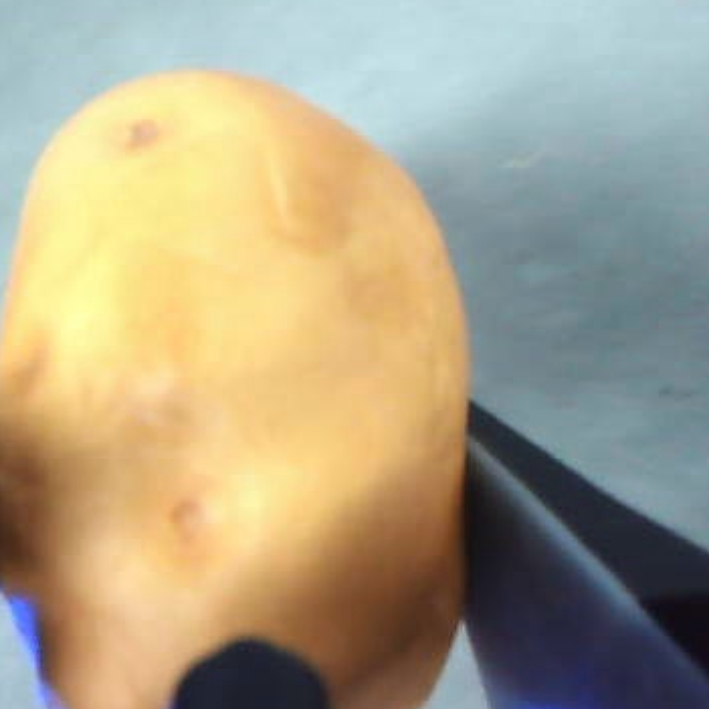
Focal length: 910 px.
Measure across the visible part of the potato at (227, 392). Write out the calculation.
True size ~ 6.1 cm
Opposite edges: (227, 73), (227, 641)
Size in pixels = 641 - 73 = 568 px
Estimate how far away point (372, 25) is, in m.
0.283
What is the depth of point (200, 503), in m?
0.083
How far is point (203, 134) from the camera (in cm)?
9.9
